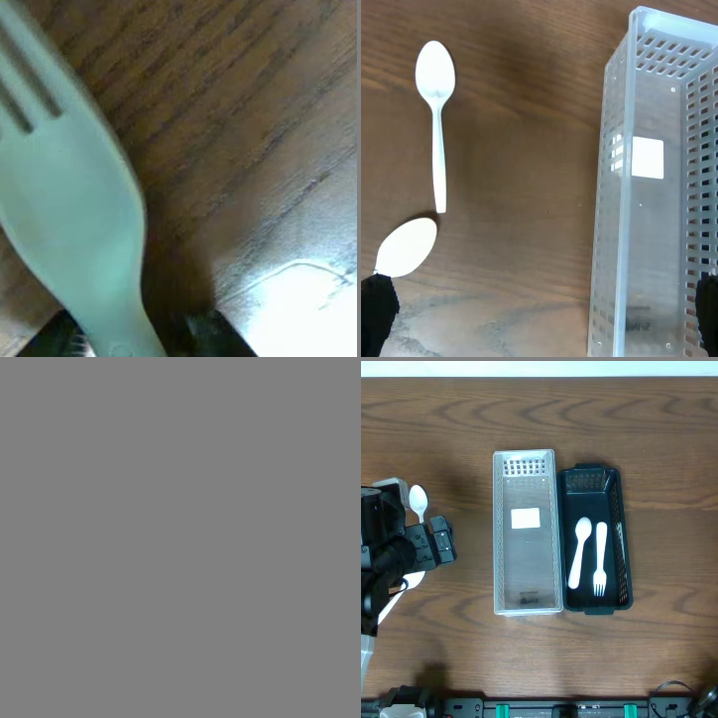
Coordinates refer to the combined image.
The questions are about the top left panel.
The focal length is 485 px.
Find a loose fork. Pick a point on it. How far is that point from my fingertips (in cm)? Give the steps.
Where the fingertips would meet: at (135, 349), depth ≈ 9.5 cm
Loose fork: at (43, 189), depth ≈ 8.2 cm
Ahead = object depth − fingertip depth = 8.2 − 9.5 = -1.3 cm
Right of the fingertips ≈ -1.6 cm
Down from the fingertips ≈ -3.2 cm
Total distance = √(ahead² + right² + down²) = √((-1.3)² + (-1.6)² + (-3.2)²) = 3.8 cm
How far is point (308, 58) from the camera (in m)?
0.078
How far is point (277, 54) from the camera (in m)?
0.078
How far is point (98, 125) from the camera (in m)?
0.079
